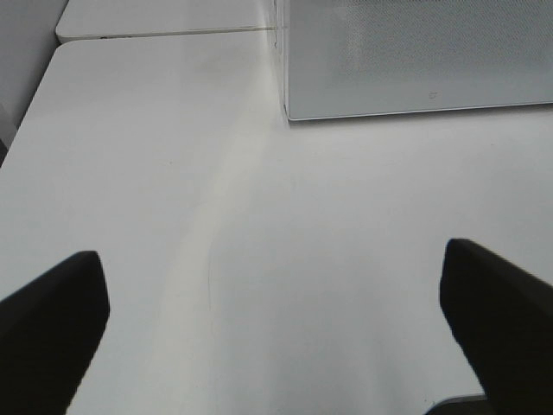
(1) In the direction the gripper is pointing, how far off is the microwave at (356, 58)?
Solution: 381 mm
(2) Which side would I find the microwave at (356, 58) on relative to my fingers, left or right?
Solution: right
